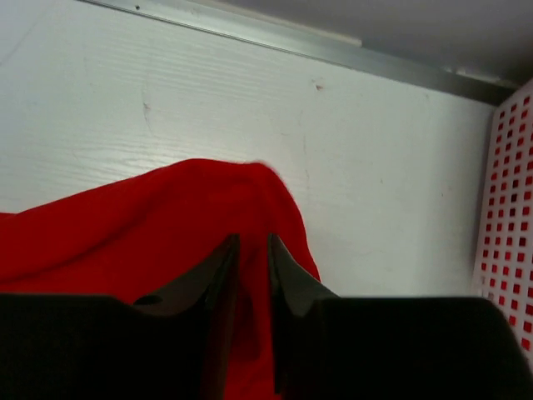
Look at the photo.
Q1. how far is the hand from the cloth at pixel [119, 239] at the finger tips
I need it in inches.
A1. 4.1 inches

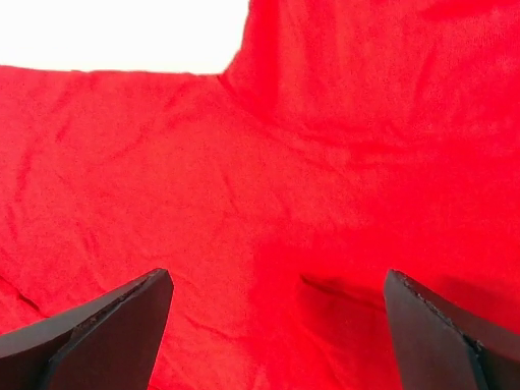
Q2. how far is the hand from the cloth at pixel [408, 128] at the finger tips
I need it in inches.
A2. 4.2 inches

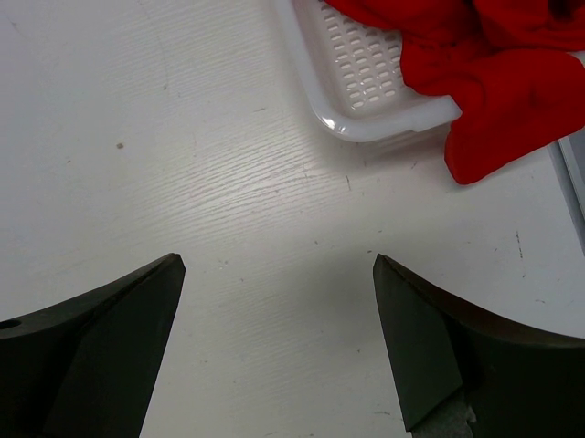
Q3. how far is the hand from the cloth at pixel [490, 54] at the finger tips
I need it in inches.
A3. 9.4 inches

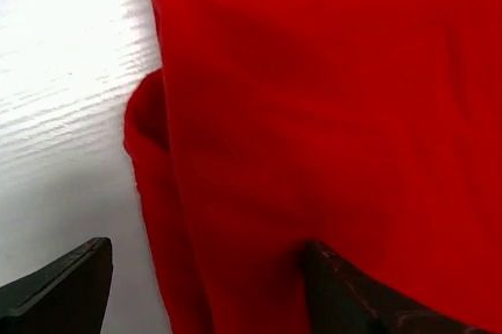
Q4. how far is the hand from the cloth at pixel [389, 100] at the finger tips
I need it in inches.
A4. 3.1 inches

